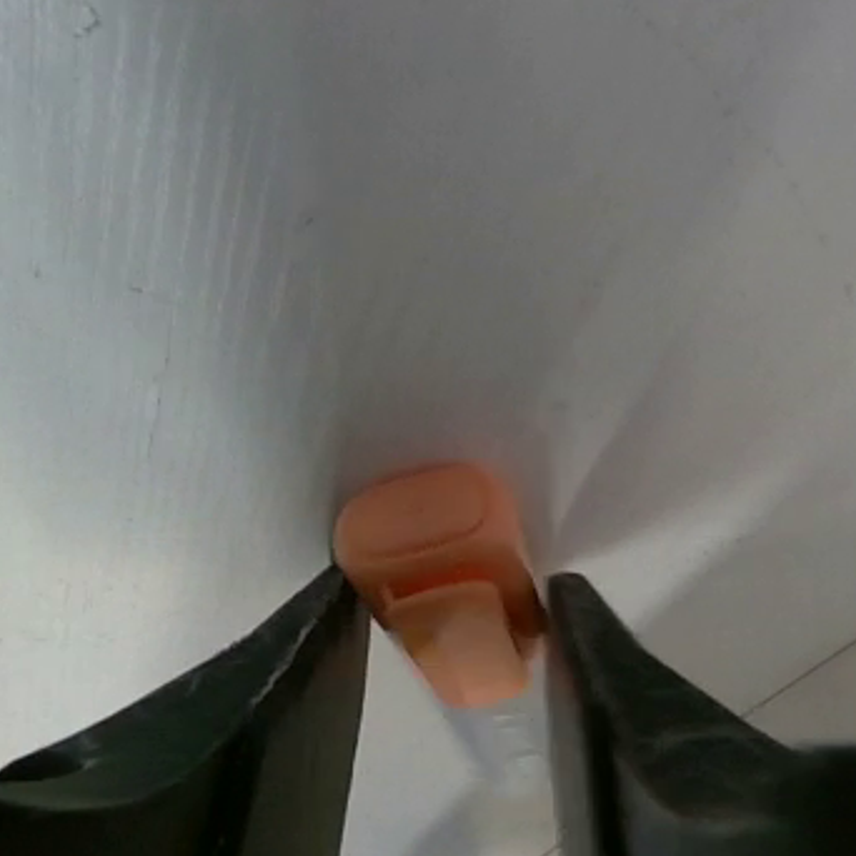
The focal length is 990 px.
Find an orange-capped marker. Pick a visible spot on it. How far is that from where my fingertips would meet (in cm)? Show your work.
Where the fingertips would meet: at (438, 538), depth ≈ 14.9 cm
Orange-capped marker: at (429, 541), depth ≈ 12.4 cm
Forward = object depth − fingertip depth = 12.4 − 14.9 = -2.5 cm
Right of the fingertips ≈ 0.0 cm
Down from the fingertips ≈ -0.2 cm
Straight-line distance = √(forward² + right² + down²) = √((-2.5)² + 0.0² + (-0.2)²) = 2.5 cm
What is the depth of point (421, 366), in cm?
11.1
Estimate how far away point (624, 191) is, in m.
0.09
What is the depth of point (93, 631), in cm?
15.6
